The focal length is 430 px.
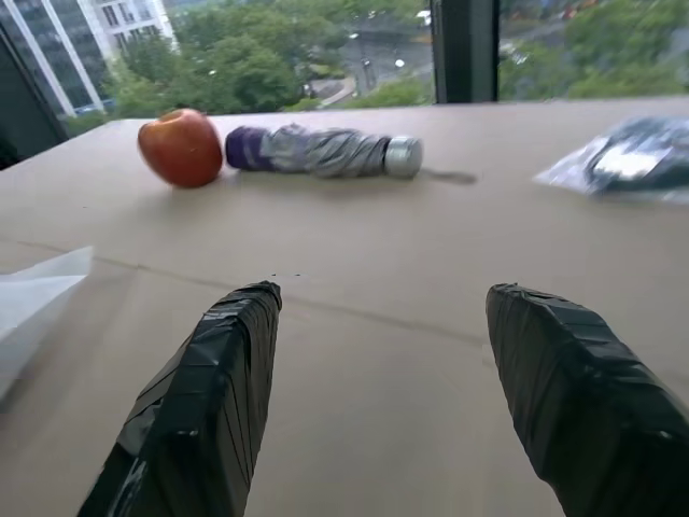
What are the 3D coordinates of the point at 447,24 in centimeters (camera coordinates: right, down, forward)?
(15.5, -33.4, 60.4)

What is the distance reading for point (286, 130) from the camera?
0.425 m

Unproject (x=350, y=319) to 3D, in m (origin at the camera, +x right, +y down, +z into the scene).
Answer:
(0.006, 0.035, 0.244)

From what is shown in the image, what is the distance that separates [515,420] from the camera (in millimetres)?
84

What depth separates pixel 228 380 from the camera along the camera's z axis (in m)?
0.063

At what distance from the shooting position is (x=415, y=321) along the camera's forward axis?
23.1 cm

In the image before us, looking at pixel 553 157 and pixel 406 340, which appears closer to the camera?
pixel 406 340

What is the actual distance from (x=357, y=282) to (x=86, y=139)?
785 millimetres

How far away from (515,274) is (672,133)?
20.0 cm

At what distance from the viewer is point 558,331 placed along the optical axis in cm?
7.2

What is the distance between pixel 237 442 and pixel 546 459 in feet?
0.168

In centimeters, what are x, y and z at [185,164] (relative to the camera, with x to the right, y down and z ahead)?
(-15.9, -9.7, 44.0)

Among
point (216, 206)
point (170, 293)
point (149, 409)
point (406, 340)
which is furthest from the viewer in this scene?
point (216, 206)

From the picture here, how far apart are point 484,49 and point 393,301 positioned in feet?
1.856

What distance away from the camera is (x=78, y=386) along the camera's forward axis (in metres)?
0.248

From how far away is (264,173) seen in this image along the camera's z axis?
1.532 ft

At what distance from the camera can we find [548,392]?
2.75 inches

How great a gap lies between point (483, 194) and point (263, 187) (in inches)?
8.70

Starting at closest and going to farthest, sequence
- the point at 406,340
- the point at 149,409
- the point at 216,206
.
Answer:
the point at 149,409 < the point at 406,340 < the point at 216,206

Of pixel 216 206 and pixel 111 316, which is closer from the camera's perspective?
pixel 111 316

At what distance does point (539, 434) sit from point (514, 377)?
0.015 meters

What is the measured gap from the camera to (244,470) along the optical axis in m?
0.069

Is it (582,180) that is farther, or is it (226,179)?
(226,179)
